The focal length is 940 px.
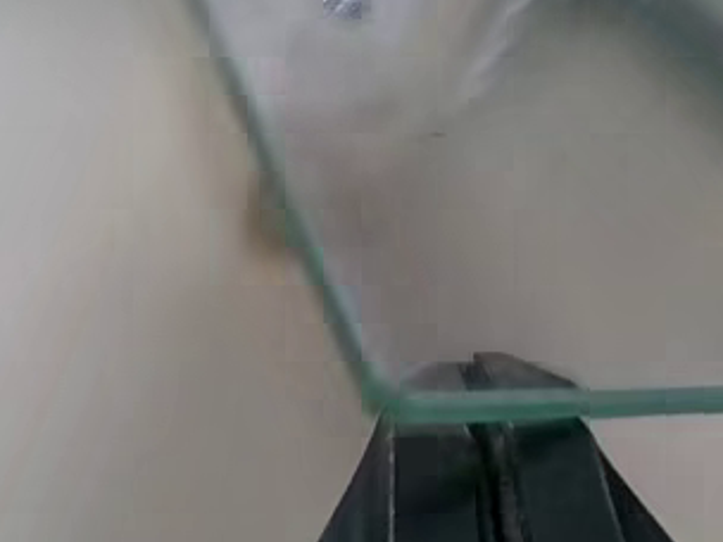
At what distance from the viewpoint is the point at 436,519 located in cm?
6.7

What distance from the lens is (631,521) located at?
0.067m

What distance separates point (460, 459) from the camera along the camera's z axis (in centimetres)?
7.3

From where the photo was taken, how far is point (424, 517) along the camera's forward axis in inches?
2.67

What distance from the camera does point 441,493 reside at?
0.228ft

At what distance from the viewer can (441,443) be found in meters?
0.075
